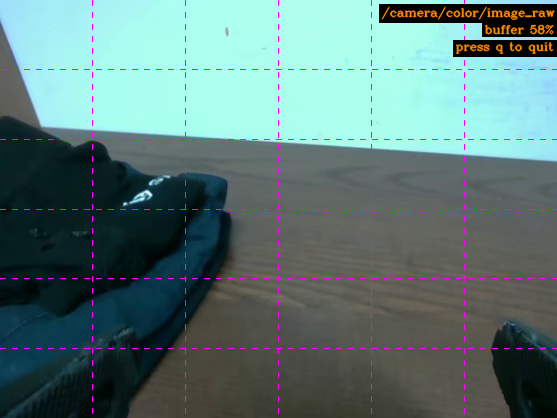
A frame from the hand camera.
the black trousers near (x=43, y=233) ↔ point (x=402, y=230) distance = 33.0cm.
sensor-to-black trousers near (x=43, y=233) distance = 27.4cm.
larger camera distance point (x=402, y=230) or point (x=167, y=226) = Point (x=402, y=230).
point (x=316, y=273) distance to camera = 36.1cm.
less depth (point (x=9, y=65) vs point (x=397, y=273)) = Point (x=397, y=273).
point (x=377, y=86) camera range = 55.1cm.
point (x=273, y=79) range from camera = 58.1cm.
